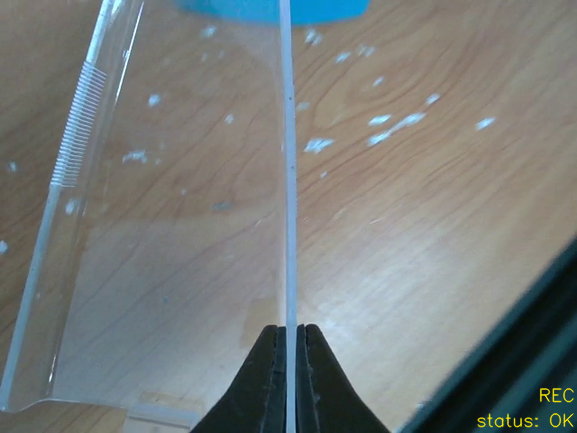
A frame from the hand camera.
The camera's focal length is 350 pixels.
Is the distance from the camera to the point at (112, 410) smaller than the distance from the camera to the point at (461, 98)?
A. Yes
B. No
A
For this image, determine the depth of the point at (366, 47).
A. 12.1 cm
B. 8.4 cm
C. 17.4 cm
C
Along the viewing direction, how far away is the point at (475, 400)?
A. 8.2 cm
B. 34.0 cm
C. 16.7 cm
C
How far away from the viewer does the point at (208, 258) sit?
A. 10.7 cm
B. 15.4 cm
B
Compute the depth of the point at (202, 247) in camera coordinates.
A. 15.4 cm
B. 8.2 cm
A
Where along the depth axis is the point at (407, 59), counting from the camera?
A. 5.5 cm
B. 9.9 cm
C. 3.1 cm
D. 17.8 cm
D
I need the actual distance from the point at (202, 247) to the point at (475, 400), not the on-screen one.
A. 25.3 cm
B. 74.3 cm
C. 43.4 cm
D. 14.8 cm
D
